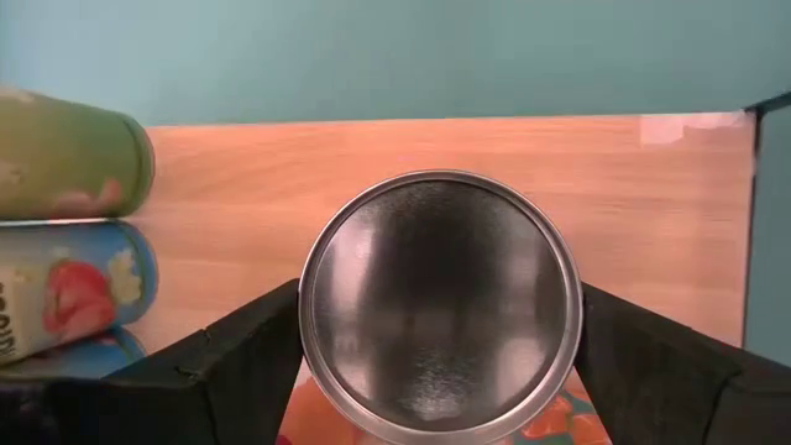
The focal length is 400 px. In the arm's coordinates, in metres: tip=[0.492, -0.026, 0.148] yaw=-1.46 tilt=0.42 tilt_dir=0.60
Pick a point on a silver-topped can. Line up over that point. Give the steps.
Silver-topped can: at (441, 300)
Where the gripper would land: (436, 295)
Gap right in the image ≈ 0.003 m
Gap up in the image ≈ 0.001 m
Image right, in the arm's axes = (cos(yaw), sin(yaw)) = (cos(-1.46), sin(-1.46)) = (0.111, -0.994)
Image up, in the arm's axes = (-sin(yaw), cos(yaw)) = (0.994, 0.111)
Move = gap right * image right + gap up * image up = 0.003 * (0.111, -0.994) + 0.001 * (0.994, 0.111) = (0.001, -0.003) m
Goal = tip + move = (0.492, -0.026) + (0.001, -0.003) = (0.493, -0.029) m
Distance to move = sqrt(0.001^2 + (-0.003)^2) = 0.003 m
Already lined up (within 0.02 m)? 0.003 < 0.02, so yes
